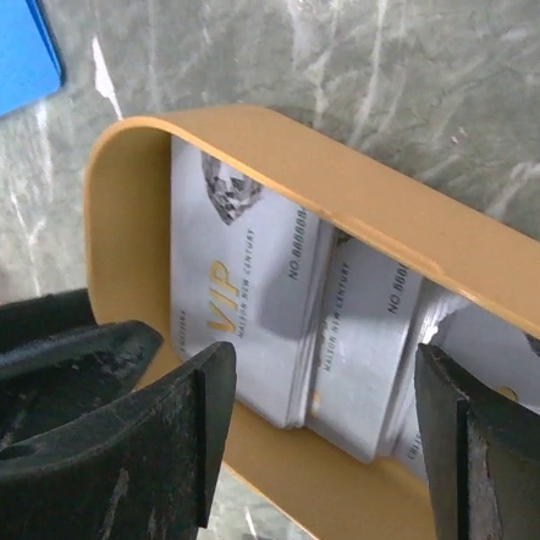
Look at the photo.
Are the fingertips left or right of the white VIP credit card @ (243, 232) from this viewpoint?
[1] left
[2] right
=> 2
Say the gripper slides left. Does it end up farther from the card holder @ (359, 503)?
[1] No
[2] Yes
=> 2
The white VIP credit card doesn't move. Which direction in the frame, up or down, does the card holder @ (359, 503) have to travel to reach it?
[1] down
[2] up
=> 2
